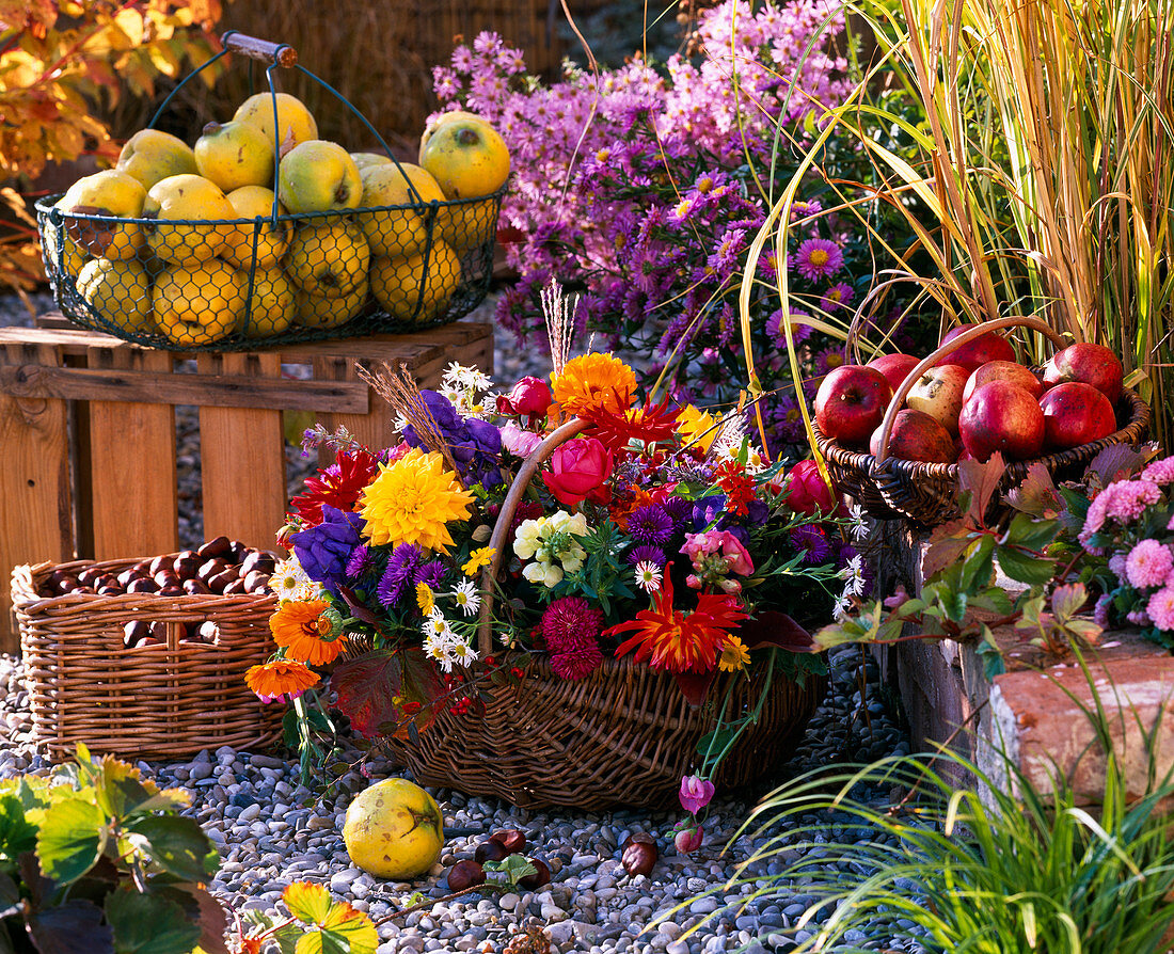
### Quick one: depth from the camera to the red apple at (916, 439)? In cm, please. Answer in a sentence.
Along the camera's viewing axis, the red apple at (916, 439) is 162.2 cm out.

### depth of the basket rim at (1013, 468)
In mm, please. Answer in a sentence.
From the viewpoint of this photo, the basket rim at (1013, 468) is 1586 mm away.

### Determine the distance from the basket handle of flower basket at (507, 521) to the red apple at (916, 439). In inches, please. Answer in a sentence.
The direct distance between the basket handle of flower basket at (507, 521) and the red apple at (916, 439) works out to 14.7 in.

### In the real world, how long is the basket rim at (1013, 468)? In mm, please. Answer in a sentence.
The length of the basket rim at (1013, 468) is about 288 mm.

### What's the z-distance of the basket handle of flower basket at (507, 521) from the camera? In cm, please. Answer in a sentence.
From the viewpoint of this photo, the basket handle of flower basket at (507, 521) is 161.4 cm away.

